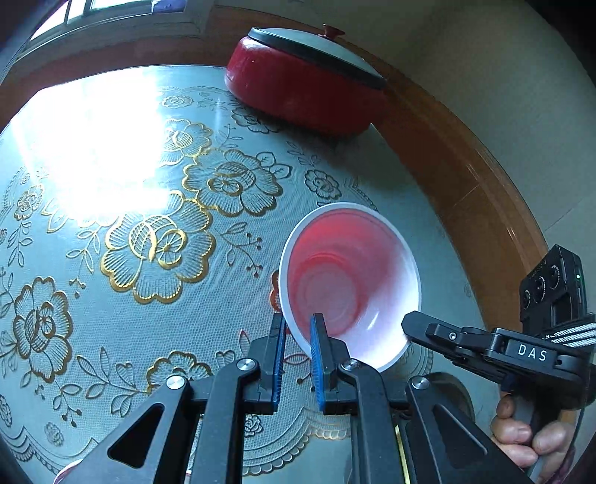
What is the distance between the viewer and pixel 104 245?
15.2cm

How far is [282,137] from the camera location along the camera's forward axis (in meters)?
0.322

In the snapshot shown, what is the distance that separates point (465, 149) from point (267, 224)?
42.95 inches

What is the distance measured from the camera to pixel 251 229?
0.221m

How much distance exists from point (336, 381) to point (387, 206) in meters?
0.321

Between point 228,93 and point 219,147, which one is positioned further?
point 228,93

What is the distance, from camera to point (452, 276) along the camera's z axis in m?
0.329

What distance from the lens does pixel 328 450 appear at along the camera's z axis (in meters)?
0.144

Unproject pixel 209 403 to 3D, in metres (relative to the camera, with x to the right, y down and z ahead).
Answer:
(-0.028, 0.045, 0.057)

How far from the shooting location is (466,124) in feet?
2.358

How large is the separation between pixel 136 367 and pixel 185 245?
0.114m

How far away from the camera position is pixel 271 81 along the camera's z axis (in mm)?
279

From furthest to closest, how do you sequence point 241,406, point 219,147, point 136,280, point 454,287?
point 454,287, point 219,147, point 136,280, point 241,406

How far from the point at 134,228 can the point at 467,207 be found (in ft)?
3.798

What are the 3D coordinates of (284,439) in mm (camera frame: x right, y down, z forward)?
(-10, 144, 139)

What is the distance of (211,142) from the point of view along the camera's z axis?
0.855 feet

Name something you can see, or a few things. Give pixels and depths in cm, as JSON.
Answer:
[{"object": "floral mat", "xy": [149, 242], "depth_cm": 17.4}, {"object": "red lidded pot", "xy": [306, 82], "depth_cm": 27.7}]

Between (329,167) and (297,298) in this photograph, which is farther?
(329,167)
